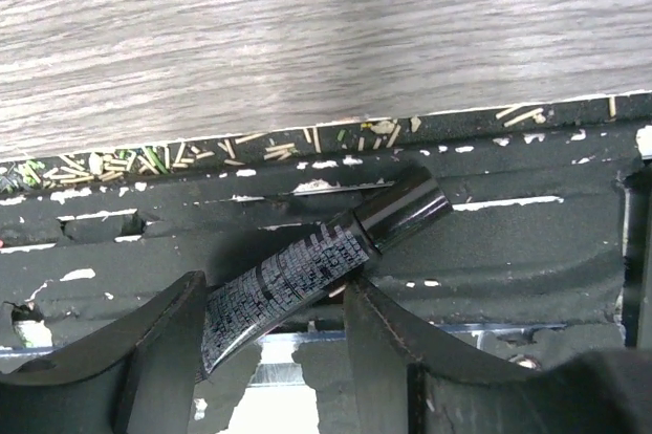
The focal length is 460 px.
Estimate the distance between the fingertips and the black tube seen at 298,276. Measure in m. 0.016m
